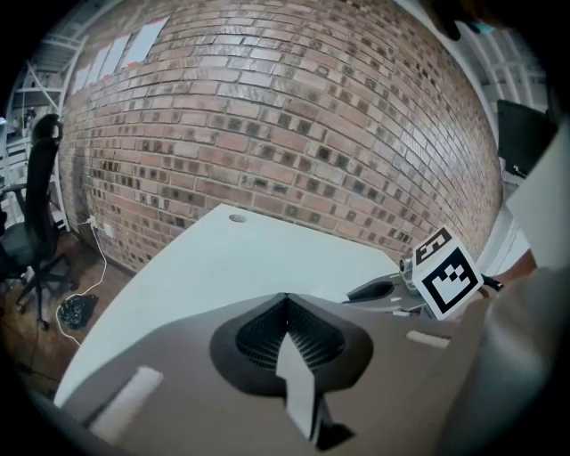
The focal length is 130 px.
**What is the distance between the camera and the table @ x=223, y=259?
[a] 18.5 inches
[b] 4.7 inches
[c] 9.4 inches
[d] 36.5 inches**
c

**What's the distance from my viewpoint to the brick wall @ x=267, y=115?
[a] 14.6 inches
[b] 4.7 inches
[c] 8.2 inches
[d] 25.8 inches**
a

**If you measured straight from the brick wall @ x=267, y=115 to the table @ x=223, y=259 with a ruler, what would you get?
[a] 37.6 inches
[b] 18.1 inches
[c] 12.6 inches
[d] 26.1 inches**
b

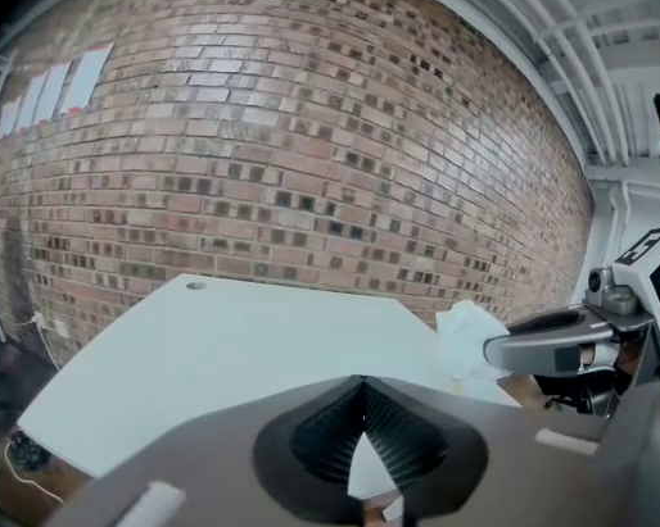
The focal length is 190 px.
**What is the distance between the camera and the tissue @ x=466, y=340?
[a] 3.4 inches
[b] 8.1 inches
[c] 5.2 inches
[d] 12.6 inches**
c

**What's the distance from my viewpoint to pixel x=316, y=309?
[a] 121.5 inches
[b] 67.8 inches
[c] 21.1 inches
[d] 37.9 inches**
c

**If you measured straight from the tissue @ x=466, y=340 to pixel x=213, y=155 with a ruler, what would you get?
[a] 10.7 inches
[b] 29.6 inches
[c] 15.0 inches
[d] 21.1 inches**
b

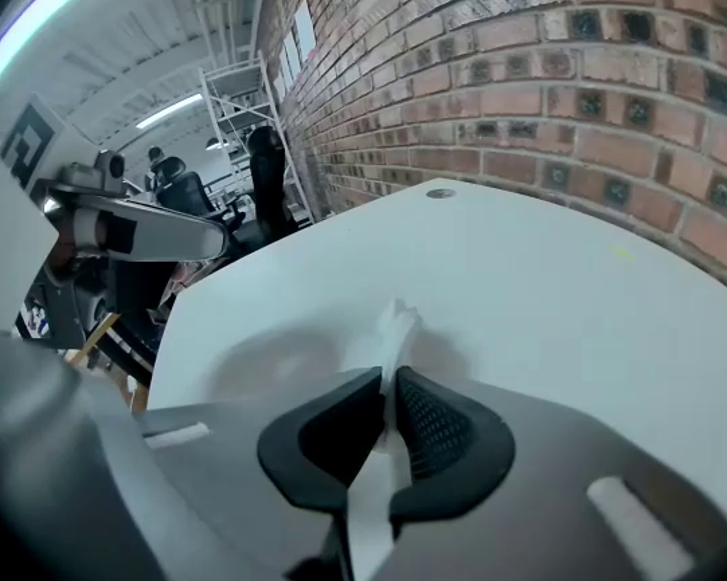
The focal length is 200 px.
**What is the distance between the camera and the table @ x=536, y=279?
[a] 5.7 inches
[b] 11.3 inches**
a

**What's the distance from my viewpoint to pixel x=418, y=173?
[a] 28.8 inches
[b] 19.4 inches**
b

**If you measured straight from the table @ x=536, y=279 to pixel x=422, y=203 with a ruler, what would you get?
[a] 9.3 inches
[b] 5.5 inches
[c] 3.2 inches
[d] 1.9 inches**
a

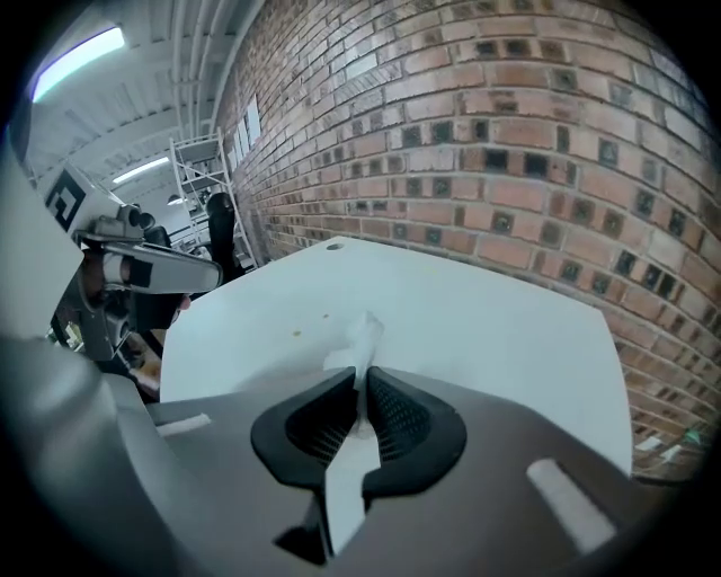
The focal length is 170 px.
**What is the distance between the camera and pixel x=272, y=310?
[a] 7.8 inches
[b] 5.3 inches
[c] 16.5 inches
[d] 11.3 inches**
d

**What's the distance from my viewpoint to pixel x=228, y=237?
[a] 45.4 inches
[b] 20.8 inches**
a

**If you measured straight from pixel x=272, y=310 to pixel x=236, y=357 with a ruler, what would you get?
[a] 2.5 inches
[b] 4.2 inches
[c] 1.5 inches**
b

